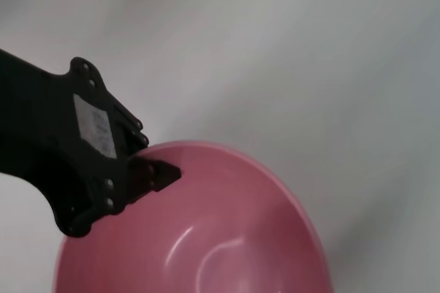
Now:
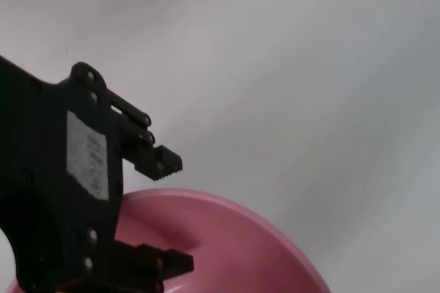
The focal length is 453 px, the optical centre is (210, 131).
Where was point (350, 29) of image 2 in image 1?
[346, 28]
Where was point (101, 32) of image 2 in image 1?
[111, 52]
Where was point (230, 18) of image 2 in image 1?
[230, 28]
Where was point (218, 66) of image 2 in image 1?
[222, 74]
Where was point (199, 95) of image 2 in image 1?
[206, 103]
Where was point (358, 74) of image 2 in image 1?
[357, 71]
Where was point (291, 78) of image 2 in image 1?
[293, 80]
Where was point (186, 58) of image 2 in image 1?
[191, 70]
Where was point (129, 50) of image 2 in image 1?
[137, 67]
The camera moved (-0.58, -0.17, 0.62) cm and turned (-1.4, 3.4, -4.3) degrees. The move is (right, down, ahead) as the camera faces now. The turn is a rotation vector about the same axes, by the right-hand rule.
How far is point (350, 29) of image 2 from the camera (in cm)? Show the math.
In image 1: (346, 28)
Lens distortion: small
Corrected for the turn = (346, 28) rotated by (1.4, -3.4, 4.3) degrees = (325, 27)
Disparity in x = 325 - 350 = -25 px
Pixels from centre = 325 - 210 = 115 px
Depth = (focal length * move right - pixels from centre * move ahead) / disparity = (453 * (-0.58) - 115 * 0.62) / (-25) = (-262.74 - 71.3) / (-25) = -334.04 / (-25) = 13.4 cm
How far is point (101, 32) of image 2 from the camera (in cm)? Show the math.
In image 1: (111, 52)
Lens distortion: small
Corrected for the turn = (111, 52) rotated by (1.4, -3.4, 4.3) degrees = (89, 31)
Disparity in x = 89 - 101 = -12 px
Pixels from centre = 89 - 210 = -121 px
Depth = (focal length * move right - pixels from centre * move ahead) / disparity = (453 * (-0.58) - (-121) * 0.62) / (-12) = (-262.74 - (-75.02)) / (-12) = -187.72 / (-12) = 15.6 cm
